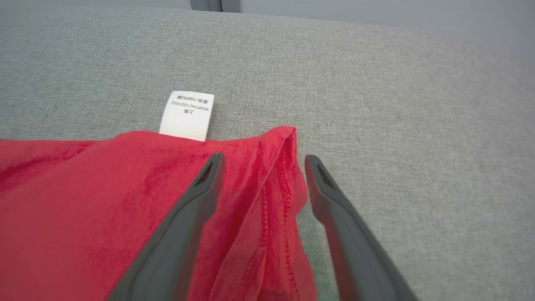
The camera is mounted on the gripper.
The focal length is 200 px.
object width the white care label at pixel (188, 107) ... 2.8 cm.
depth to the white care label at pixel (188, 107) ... 12.4 cm.
